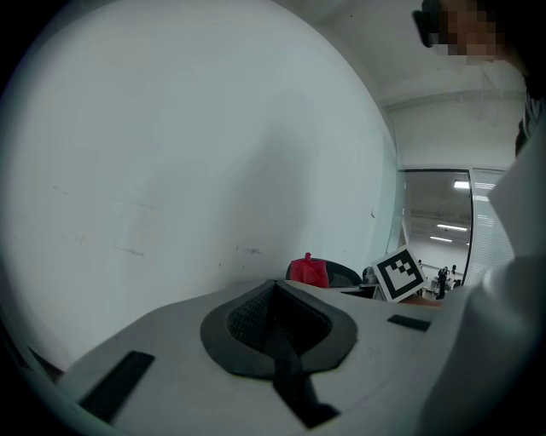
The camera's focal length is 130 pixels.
<question>Tell me if the surface at x=358, y=243 is farther away than the surface at x=299, y=124.</question>
<answer>Yes.</answer>
<question>What's the distance from my viewpoint to the surface at x=162, y=141?</question>
<answer>I'd say 7.7 inches.</answer>
<question>depth of the surface at x=235, y=105</question>
<answer>10.3 inches or so.</answer>
<question>Which of these is closer to the viewer: the surface at x=301, y=295 or the surface at x=249, y=120?</question>
<answer>Pretty sure it's the surface at x=301, y=295.</answer>
<question>How far back from the lens is the surface at x=253, y=116?</question>
<answer>The camera is 11.4 inches from the surface at x=253, y=116.</answer>
<question>how far is the surface at x=253, y=116 from the surface at x=301, y=295 in real life</question>
<answer>Looks like 15.6 inches.</answer>
